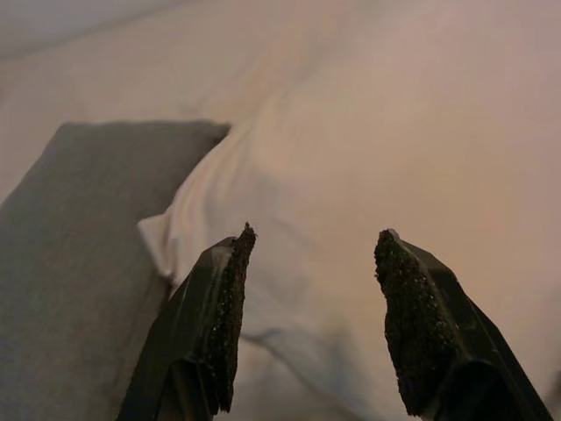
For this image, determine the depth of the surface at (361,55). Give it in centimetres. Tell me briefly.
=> Maybe 34 cm.
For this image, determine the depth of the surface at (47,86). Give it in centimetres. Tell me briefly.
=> Maybe 82 cm.
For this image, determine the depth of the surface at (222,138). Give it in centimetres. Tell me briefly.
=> Maybe 48 cm.
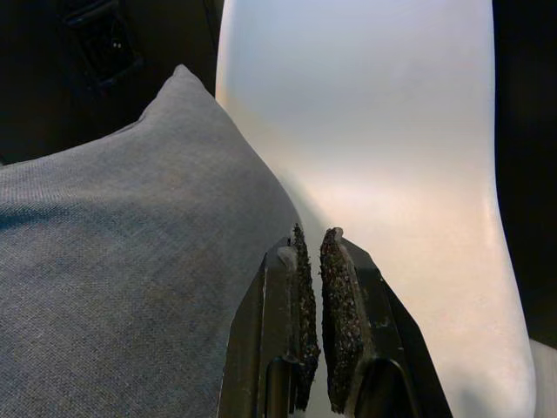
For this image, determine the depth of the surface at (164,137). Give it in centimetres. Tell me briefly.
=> Maybe 25 cm.
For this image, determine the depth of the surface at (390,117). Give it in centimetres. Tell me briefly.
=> Maybe 47 cm.
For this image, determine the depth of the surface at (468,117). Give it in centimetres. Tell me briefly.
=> Maybe 43 cm.
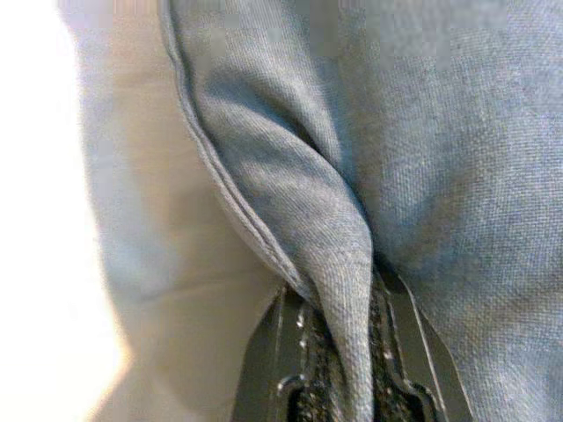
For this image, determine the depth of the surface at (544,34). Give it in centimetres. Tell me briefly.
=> Maybe 8 cm.
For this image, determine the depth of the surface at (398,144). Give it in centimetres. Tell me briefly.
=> Maybe 9 cm.
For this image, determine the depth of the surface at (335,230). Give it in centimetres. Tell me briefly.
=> Maybe 8 cm.
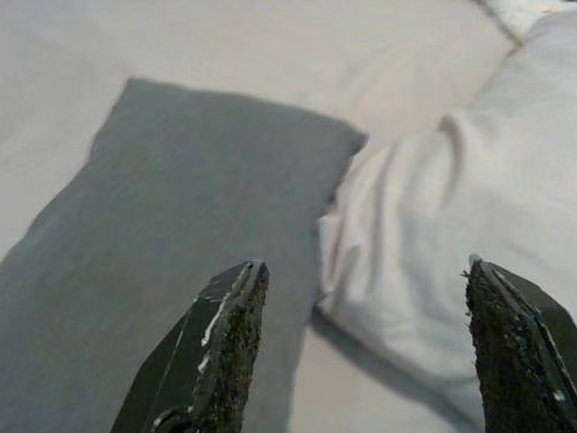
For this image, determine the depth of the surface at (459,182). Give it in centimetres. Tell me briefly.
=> Maybe 39 cm.
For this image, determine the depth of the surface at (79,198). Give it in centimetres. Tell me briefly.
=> Maybe 38 cm.
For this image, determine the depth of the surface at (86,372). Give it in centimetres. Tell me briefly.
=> Maybe 29 cm.
